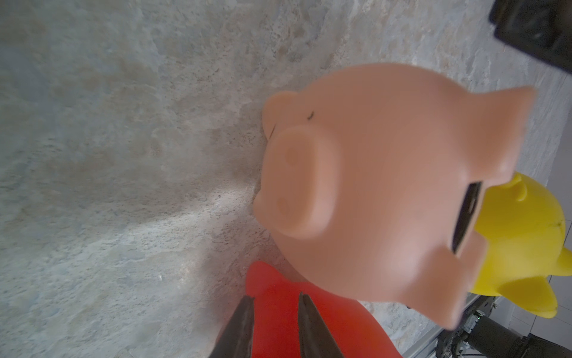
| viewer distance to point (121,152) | 10.2 cm |
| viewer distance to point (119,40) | 9.2 cm |
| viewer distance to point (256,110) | 12.7 cm |
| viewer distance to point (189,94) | 10.9 cm |
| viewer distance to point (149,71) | 9.9 cm |
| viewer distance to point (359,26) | 14.5 cm |
